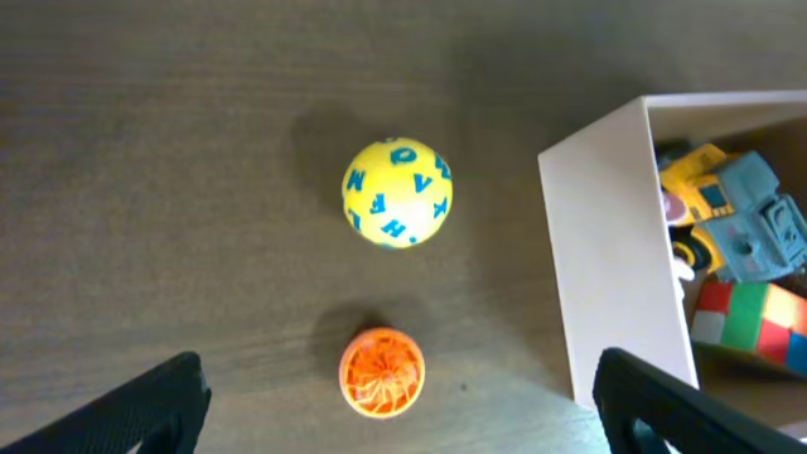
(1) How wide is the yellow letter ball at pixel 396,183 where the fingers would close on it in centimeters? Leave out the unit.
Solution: 6.2
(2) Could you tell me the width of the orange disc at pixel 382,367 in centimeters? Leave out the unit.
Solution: 5.1
